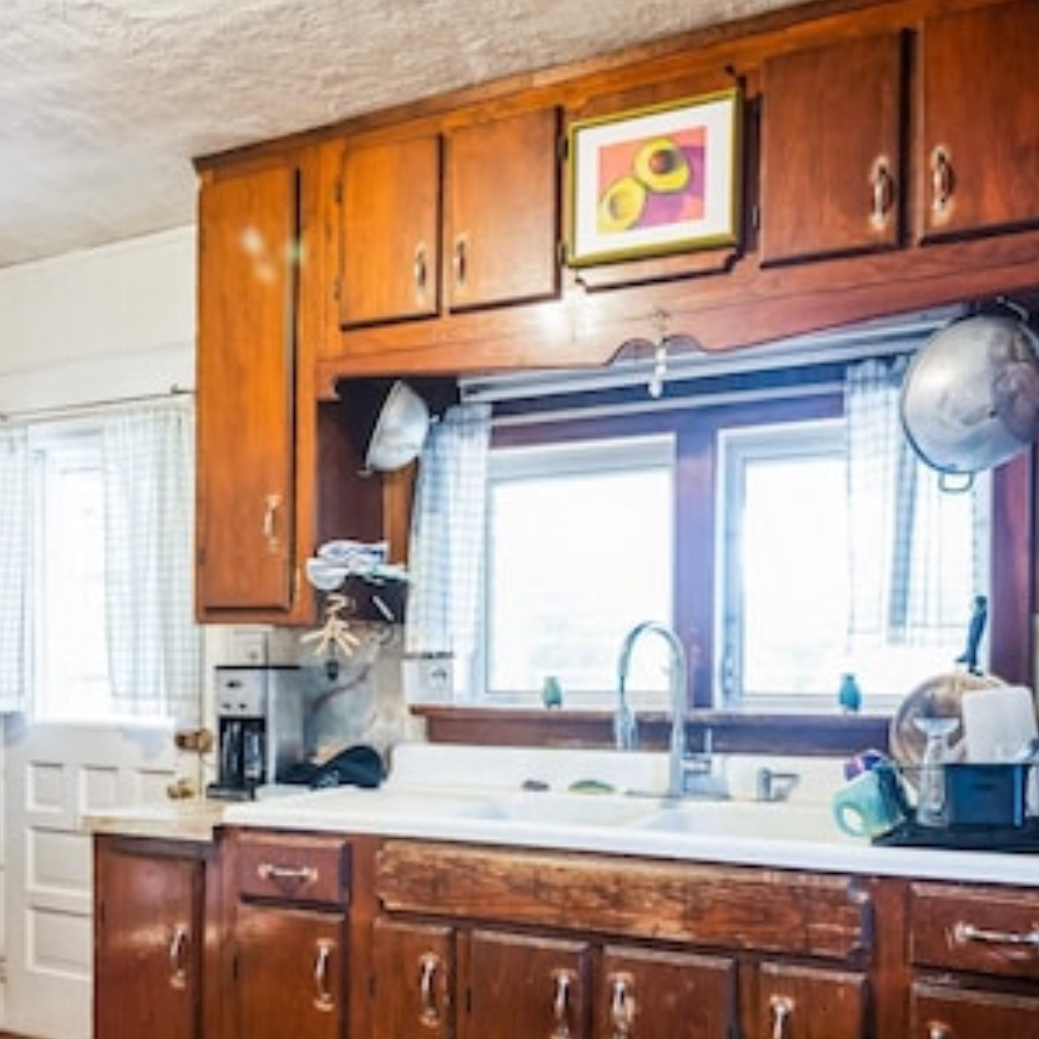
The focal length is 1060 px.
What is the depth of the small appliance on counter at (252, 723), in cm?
271.3
